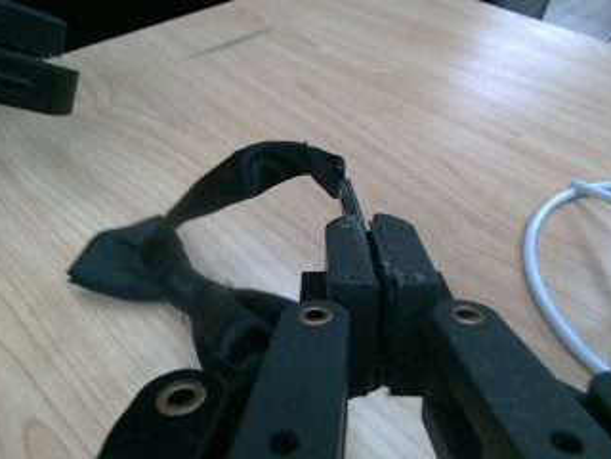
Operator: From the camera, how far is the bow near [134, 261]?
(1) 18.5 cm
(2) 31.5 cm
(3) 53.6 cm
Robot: 1
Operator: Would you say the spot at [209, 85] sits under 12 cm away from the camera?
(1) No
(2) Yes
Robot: 1
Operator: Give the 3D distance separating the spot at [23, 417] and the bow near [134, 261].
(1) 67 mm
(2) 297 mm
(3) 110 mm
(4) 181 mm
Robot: 1
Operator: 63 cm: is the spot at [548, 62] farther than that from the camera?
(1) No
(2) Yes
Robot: 1
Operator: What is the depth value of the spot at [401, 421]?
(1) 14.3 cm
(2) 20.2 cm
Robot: 1
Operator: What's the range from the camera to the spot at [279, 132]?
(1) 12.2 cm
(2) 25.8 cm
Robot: 2
